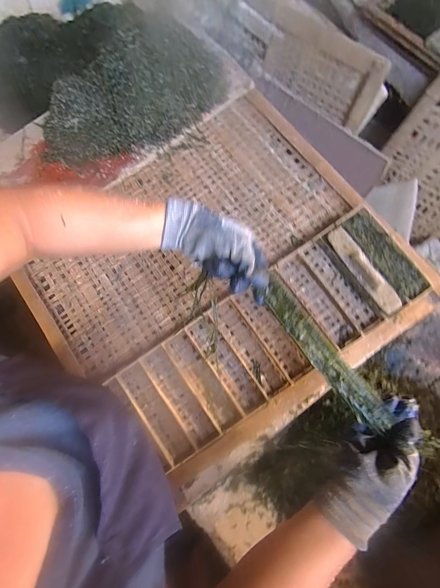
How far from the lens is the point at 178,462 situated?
1.704ft

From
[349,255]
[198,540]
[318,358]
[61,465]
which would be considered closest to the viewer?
[61,465]

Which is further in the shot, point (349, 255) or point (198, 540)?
point (198, 540)

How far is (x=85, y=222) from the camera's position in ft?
1.068

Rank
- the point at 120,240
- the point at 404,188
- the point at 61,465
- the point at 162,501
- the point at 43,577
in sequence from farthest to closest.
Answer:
the point at 404,188 > the point at 120,240 > the point at 162,501 > the point at 61,465 > the point at 43,577

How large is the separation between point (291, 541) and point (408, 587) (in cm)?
45.6

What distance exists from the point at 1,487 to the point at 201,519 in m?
0.574

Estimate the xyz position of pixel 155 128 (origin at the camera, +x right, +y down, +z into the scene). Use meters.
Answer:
(-0.169, -0.411, 0.721)

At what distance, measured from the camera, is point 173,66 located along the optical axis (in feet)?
2.201

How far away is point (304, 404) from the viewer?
57.5 centimetres

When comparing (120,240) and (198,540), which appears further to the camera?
(198,540)

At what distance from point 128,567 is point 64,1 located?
183.2 centimetres

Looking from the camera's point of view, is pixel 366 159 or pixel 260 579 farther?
pixel 366 159

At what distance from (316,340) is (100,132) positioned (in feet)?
2.390

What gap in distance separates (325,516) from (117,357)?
0.479m

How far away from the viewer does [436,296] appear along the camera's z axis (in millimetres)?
604

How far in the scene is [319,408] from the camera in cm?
63.8

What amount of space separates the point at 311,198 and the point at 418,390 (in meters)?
0.606

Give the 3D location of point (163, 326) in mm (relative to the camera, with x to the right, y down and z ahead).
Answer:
(-133, 81, 604)

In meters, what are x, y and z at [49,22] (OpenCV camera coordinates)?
(-0.676, -1.047, 1.127)

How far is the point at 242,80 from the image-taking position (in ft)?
2.621

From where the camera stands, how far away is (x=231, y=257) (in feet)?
1.250

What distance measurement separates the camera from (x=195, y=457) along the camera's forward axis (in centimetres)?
51.9
